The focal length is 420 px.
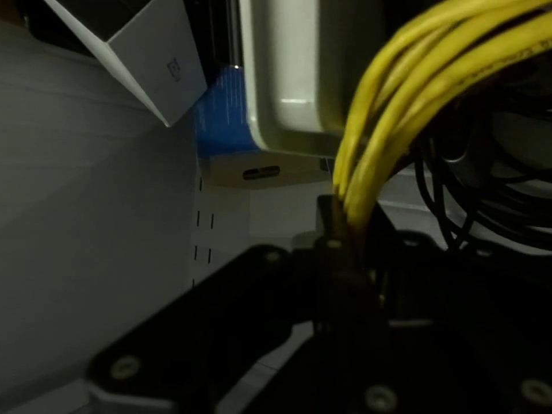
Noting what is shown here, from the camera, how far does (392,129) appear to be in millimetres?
132

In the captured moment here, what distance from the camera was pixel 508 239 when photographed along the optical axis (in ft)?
0.927

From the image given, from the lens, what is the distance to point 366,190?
14.4 cm

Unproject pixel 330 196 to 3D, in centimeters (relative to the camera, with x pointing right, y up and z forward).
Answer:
(2.1, 0.4, 16.3)

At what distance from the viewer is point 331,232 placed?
135mm

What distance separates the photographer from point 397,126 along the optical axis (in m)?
0.133

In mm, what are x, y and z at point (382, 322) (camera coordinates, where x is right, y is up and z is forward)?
(22, -24, 87)

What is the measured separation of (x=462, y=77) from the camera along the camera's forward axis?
0.386 ft

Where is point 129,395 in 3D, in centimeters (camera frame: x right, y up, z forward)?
(-2.6, -3.4, 7.6)

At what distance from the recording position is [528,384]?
68mm

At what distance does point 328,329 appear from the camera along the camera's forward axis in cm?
8.6

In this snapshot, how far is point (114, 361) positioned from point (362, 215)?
3.77 inches

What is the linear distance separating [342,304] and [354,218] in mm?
63

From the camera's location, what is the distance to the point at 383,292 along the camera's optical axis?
0.439ft

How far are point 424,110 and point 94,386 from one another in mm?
112
